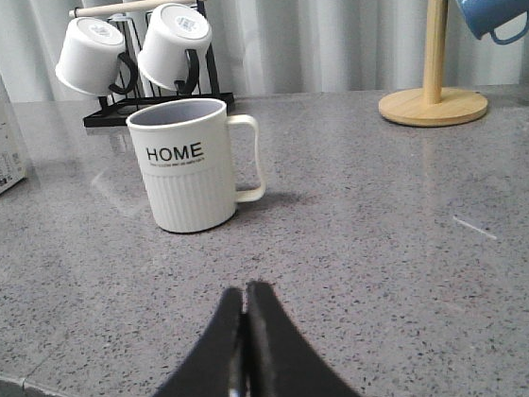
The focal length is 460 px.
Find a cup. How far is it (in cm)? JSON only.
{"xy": [181, 141], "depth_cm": 35.1}
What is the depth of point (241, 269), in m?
0.335
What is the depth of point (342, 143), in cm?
54.1
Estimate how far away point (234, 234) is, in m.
0.382
